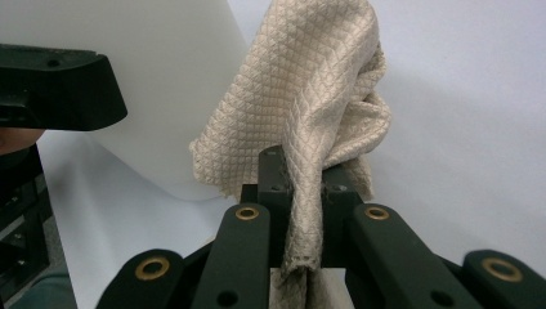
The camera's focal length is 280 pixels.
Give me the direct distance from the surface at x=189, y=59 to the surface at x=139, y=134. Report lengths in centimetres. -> 4.1 centimetres
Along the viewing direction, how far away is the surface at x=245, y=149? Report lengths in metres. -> 0.097 metres
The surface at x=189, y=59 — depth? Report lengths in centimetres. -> 11.3 centimetres
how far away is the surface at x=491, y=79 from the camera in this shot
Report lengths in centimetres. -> 14.0 centimetres
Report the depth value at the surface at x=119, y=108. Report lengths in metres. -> 0.112 metres
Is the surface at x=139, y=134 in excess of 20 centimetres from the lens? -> no
